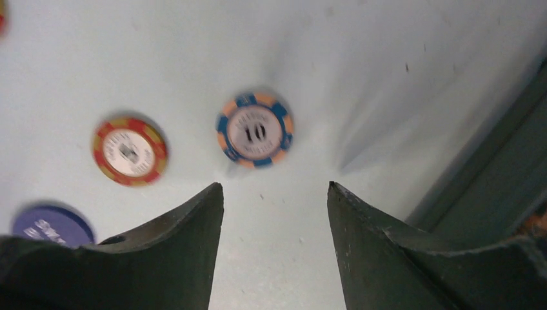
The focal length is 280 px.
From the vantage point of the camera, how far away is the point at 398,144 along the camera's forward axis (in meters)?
0.151

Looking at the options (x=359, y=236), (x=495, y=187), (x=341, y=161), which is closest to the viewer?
(x=359, y=236)

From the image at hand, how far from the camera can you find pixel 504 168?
124mm

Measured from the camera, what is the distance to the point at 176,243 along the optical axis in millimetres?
78

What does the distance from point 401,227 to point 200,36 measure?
0.385 feet

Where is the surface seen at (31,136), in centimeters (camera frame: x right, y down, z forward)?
(-13.1, -1.1, 14.8)

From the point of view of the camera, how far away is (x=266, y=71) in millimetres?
137

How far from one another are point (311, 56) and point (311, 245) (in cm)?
11.3

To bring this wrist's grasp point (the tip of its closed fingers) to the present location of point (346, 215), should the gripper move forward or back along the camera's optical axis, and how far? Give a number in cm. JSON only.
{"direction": "back", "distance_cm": 4.1}

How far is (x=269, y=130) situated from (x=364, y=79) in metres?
0.054

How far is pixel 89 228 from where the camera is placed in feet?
0.557

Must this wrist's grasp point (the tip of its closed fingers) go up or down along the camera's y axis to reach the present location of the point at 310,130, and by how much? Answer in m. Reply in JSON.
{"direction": "up", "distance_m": 0.031}

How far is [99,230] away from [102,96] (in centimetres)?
8.5

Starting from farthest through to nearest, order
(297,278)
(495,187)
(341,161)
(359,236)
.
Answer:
(297,278)
(341,161)
(495,187)
(359,236)

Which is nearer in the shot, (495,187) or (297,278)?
(495,187)

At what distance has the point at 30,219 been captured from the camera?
0.536ft

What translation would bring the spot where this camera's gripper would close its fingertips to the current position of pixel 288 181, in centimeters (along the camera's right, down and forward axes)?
(0.8, -0.2, 1.0)

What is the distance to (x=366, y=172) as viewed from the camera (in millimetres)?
157

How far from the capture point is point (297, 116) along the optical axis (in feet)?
0.476

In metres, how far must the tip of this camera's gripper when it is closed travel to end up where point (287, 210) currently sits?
0.024

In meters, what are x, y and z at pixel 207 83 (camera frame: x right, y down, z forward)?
(-0.034, -0.036, 0.139)

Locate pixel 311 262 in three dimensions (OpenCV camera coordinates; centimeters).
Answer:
(2.3, 6.9, 18.1)

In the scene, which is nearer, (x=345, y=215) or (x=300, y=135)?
(x=345, y=215)

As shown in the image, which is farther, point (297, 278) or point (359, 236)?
point (297, 278)

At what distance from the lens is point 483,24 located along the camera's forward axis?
0.425ft

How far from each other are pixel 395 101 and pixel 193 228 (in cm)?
11.5

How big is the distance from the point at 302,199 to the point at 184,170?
0.070m
